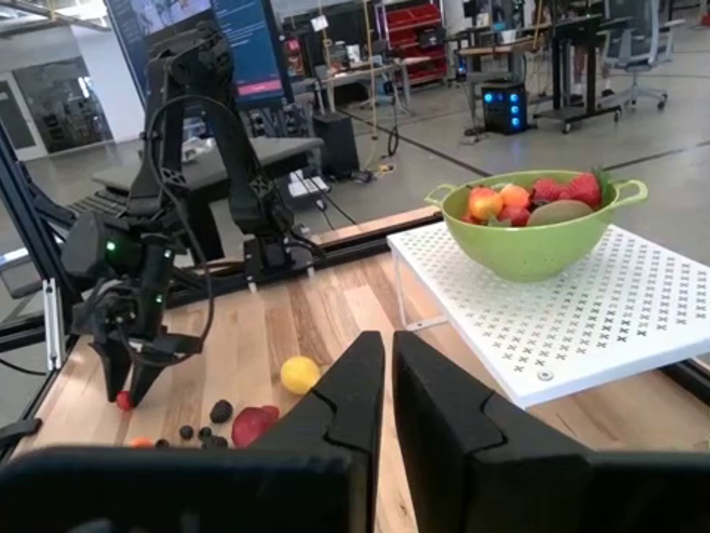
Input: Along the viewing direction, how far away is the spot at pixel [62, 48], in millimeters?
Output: 4164 mm
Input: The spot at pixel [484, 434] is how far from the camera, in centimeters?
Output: 6.3 cm
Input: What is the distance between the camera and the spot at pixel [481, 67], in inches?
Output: 200.0 in
